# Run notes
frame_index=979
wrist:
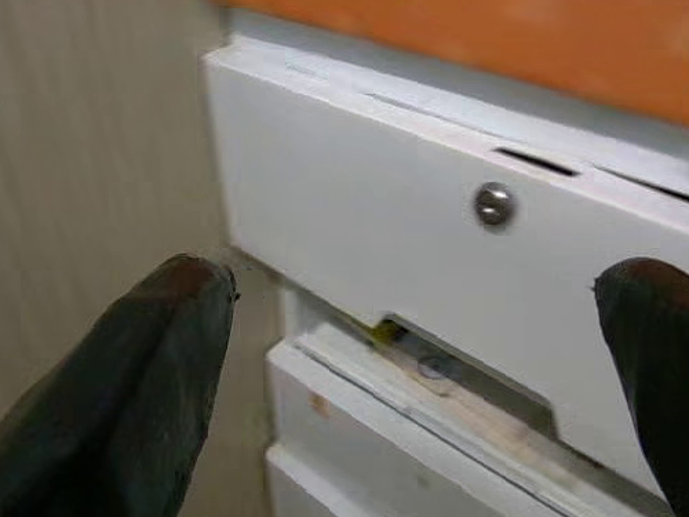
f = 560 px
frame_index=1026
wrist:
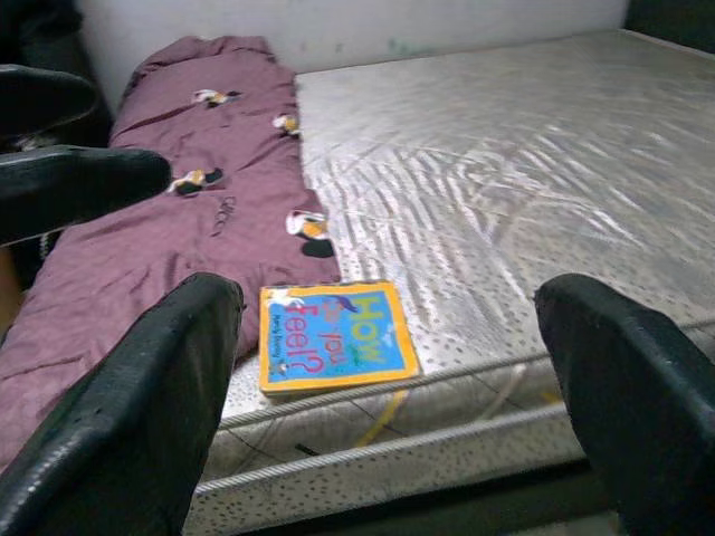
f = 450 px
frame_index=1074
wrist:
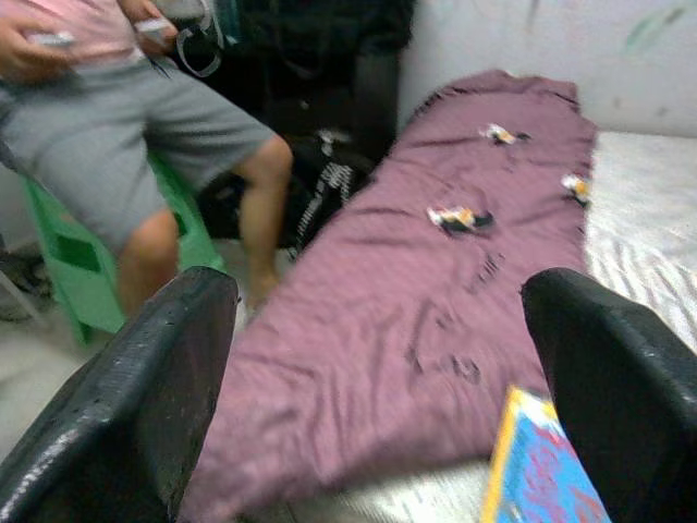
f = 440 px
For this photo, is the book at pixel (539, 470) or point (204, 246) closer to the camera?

book at pixel (539, 470)

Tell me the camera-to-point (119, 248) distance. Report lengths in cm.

76.3

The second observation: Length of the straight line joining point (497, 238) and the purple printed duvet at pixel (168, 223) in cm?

55.7

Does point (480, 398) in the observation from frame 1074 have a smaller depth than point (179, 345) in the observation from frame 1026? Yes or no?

No

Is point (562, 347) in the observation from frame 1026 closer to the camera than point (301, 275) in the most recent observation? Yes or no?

Yes

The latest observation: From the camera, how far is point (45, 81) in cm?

80.6

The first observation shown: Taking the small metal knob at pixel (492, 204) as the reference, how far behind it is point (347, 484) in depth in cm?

27.8

